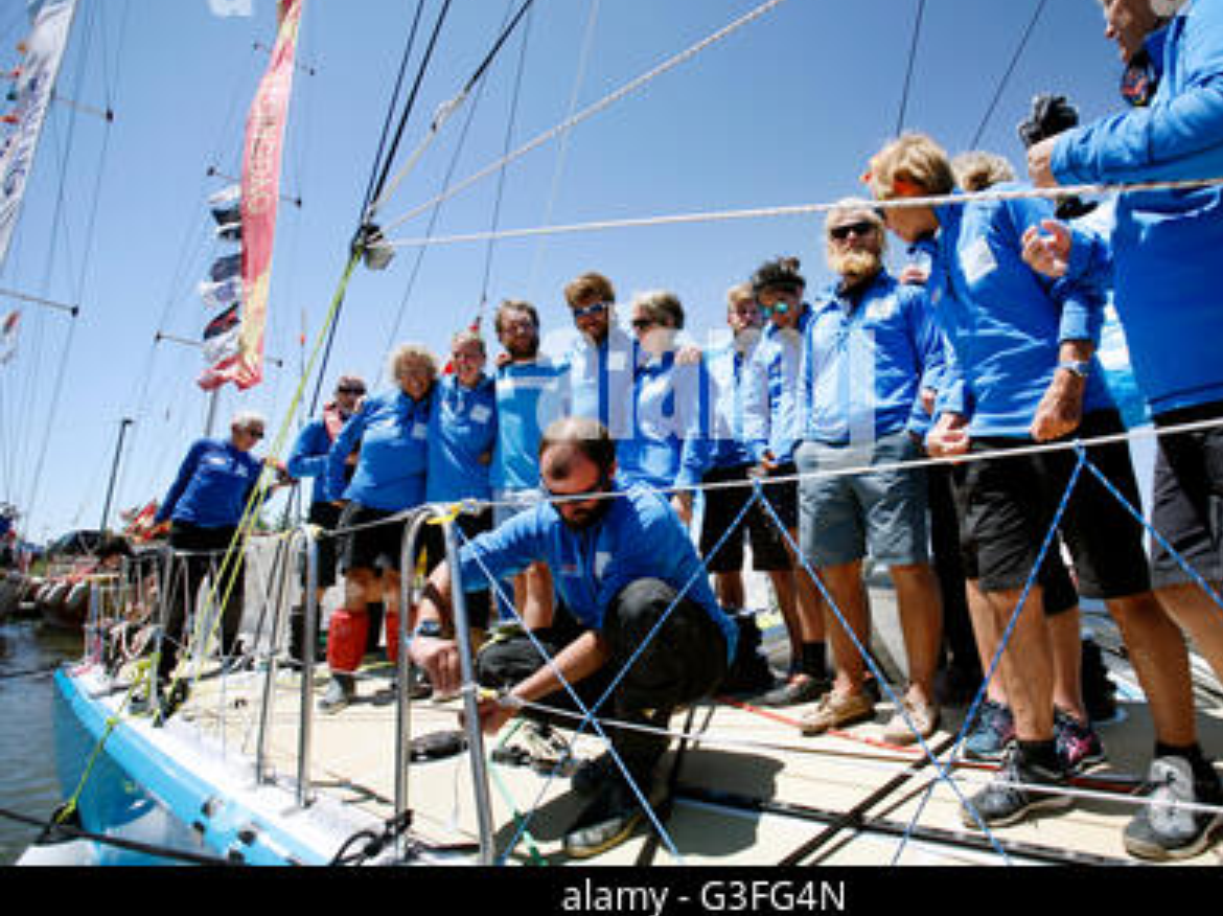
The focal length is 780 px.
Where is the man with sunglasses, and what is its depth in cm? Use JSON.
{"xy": [1027, 497], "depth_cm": 167.8}
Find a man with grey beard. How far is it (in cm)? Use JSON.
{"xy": [879, 437], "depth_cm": 225.3}
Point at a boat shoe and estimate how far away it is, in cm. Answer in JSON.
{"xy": [609, 817], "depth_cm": 165.6}
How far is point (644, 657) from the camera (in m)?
1.746
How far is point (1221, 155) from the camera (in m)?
1.002
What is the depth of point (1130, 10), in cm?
123.9
